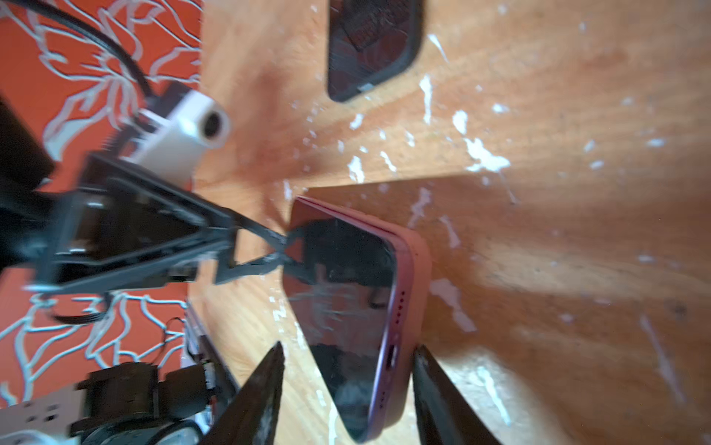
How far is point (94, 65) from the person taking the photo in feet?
1.707

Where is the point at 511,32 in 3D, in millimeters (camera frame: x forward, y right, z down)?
(99, 65, -68)

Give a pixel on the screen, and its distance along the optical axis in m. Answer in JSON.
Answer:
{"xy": [346, 288], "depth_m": 0.112}

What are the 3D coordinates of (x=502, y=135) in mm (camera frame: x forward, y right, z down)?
(100, 62, -30)

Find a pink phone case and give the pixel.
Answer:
(413,261)

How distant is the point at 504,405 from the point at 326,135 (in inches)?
6.94

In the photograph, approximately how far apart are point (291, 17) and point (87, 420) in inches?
18.58

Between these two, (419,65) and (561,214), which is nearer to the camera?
(561,214)

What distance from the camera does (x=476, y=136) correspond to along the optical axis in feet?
0.354

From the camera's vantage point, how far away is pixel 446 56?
120 mm

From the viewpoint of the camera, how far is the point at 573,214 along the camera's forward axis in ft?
0.273

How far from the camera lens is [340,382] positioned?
109mm

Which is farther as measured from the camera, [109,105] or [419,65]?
[109,105]

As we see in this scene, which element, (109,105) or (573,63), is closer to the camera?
(573,63)

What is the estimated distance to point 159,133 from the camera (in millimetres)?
183

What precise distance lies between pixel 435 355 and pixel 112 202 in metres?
0.176

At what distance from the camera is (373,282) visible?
96mm

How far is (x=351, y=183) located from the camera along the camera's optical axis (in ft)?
0.554

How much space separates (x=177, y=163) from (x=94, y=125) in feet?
1.738
